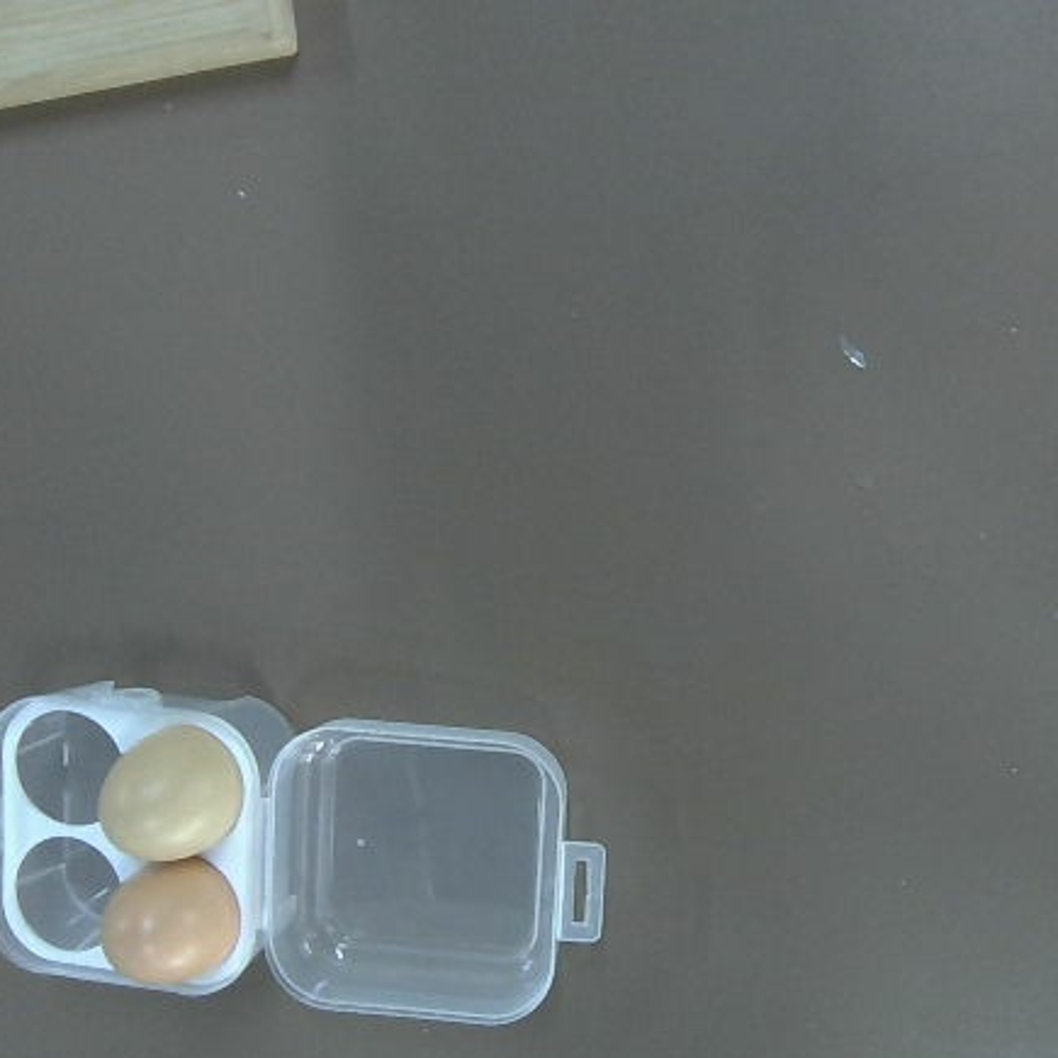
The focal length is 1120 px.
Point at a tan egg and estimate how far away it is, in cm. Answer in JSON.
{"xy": [171, 796], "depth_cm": 36.9}
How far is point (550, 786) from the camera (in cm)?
40.0
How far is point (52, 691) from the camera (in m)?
0.427
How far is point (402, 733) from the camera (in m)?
0.400
